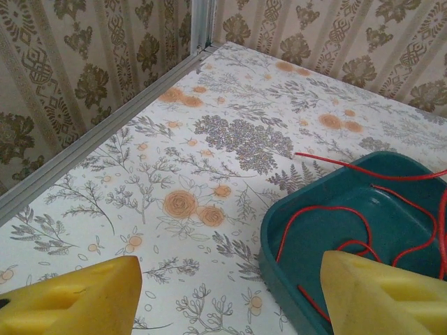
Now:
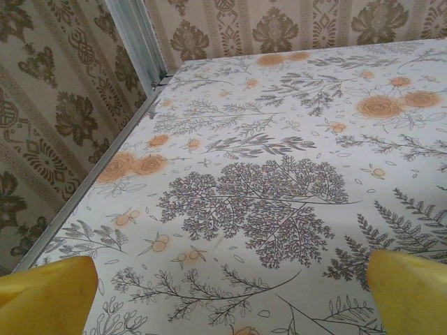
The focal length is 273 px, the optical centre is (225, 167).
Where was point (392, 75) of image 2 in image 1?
[348, 108]
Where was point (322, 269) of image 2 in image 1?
[266, 177]
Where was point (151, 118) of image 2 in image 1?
[197, 73]
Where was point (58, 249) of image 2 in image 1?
[134, 126]
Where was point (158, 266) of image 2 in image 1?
[189, 151]
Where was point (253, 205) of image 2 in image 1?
[244, 142]
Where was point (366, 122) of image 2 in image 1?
[319, 126]
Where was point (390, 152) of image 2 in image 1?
[322, 144]
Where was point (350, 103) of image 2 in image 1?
[316, 113]
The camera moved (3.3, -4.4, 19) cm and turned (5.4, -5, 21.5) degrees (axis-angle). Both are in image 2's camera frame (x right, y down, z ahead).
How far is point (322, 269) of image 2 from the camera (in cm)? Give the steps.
In image 1: (266, 177)
Lens distortion: small
With the camera's turn undone = (266, 177) rotated by (-5.4, 5, -21.5) degrees = (296, 182)
Parallax in y = 182 − 269 = -87 px
Pixels from centre = 182 − 167 = 15 px
Depth = (focal length × move down − pixels from centre × move ahead) / parallax = (273 × (-4.4) − 15 × 19) / (-87) = (-1201.2 − 285) / (-87) = -1486.2 / (-87) = 17.1 cm
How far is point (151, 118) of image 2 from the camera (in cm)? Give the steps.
In image 1: (197, 73)
Lens distortion: small
With the camera's turn undone = (197, 73) rotated by (-5.4, 5, -21.5) degrees = (194, 113)
Parallax in x = 194 − 151 = 43 px
Pixels from centre = 194 − 225 = -31 px
Depth = (focal length × move right − pixels from centre × move ahead) / parallax = (273 × 3.3 − (-31) × 19) / 43 = (900.9 − (-589)) / 43 = 1489.9 / 43 = 34.6 cm
